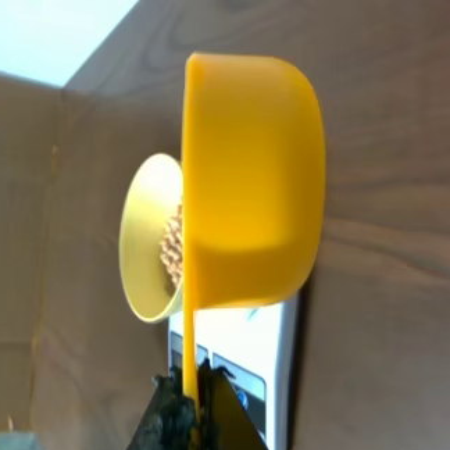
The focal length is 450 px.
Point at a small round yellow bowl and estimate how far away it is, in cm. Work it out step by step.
Location: (154, 188)
Edges: (150, 322), (151, 156)
Apparent size = sqrt((151 - 150)^2 + (322 - 156)^2) = 166 px
Real size ≈ 12.0 cm
Depth = focal length * real size / apparent size = 450 * 12.0 / 166 = 32.5 cm
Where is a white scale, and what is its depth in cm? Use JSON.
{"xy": [245, 335], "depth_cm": 31.5}
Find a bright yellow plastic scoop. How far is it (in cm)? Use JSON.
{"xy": [254, 161], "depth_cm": 9.4}
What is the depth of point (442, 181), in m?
0.222
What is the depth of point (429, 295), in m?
0.224
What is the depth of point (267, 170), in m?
0.094
